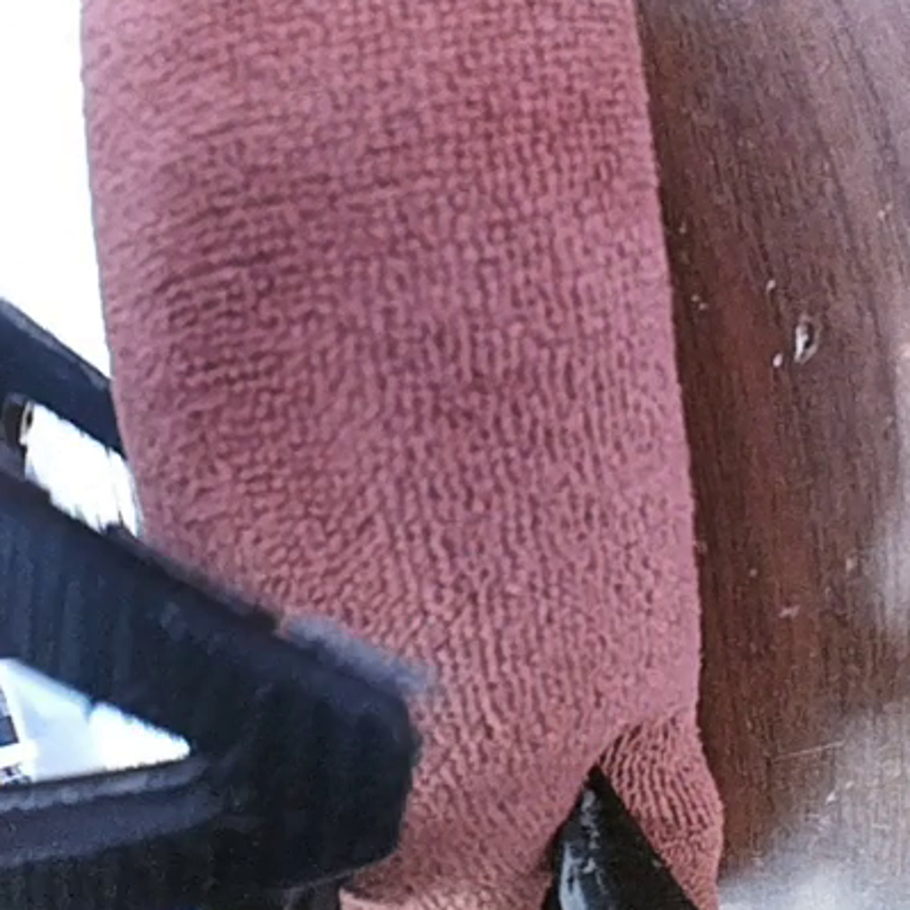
To point right at the rust-brown terry cloth towel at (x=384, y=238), I need to shift 0.6 centimeters to the left and 7.3 centimeters up.
